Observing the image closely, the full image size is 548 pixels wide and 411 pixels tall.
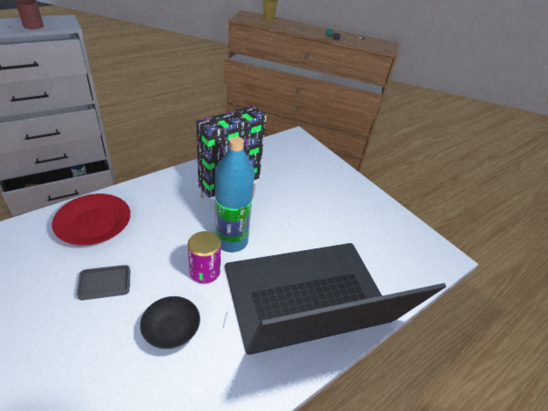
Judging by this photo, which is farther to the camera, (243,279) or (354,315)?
(243,279)

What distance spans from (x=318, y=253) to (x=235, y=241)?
21.7cm

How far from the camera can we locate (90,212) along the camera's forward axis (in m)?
1.035

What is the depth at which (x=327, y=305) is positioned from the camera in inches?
35.17

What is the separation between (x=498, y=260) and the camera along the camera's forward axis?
2078mm

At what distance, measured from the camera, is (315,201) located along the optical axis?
1.171m

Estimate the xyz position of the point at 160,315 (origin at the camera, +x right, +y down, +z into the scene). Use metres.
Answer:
(-0.244, 0.237, 0.837)

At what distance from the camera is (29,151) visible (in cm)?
184.8

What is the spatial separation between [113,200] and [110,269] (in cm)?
22.7

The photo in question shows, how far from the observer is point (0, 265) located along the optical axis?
35.11 inches

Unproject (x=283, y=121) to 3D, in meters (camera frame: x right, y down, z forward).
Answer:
(0.059, -0.506, 2.332)

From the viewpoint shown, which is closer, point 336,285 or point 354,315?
point 354,315

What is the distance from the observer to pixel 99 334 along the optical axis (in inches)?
31.45

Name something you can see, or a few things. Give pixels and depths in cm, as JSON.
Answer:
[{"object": "box", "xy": [218, 142], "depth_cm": 93.1}, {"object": "can", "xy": [204, 257], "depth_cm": 84.4}, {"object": "bowl", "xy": [169, 322], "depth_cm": 83.0}, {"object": "tray", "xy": [104, 282], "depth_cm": 88.5}]

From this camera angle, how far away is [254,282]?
3.012ft

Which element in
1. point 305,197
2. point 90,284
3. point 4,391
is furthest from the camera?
point 305,197

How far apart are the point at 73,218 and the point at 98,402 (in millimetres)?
490

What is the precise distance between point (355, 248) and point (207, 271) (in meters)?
0.400
